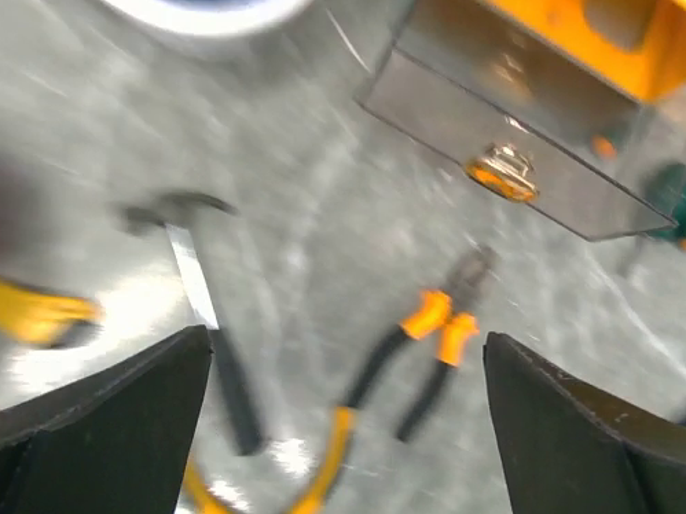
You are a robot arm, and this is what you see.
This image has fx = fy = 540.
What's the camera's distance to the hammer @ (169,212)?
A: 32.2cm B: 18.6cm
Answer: A: 32.2cm
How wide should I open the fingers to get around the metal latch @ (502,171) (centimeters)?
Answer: 2.3cm
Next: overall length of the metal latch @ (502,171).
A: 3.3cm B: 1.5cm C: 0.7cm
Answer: A: 3.3cm
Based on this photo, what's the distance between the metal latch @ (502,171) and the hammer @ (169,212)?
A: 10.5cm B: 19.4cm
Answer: B: 19.4cm
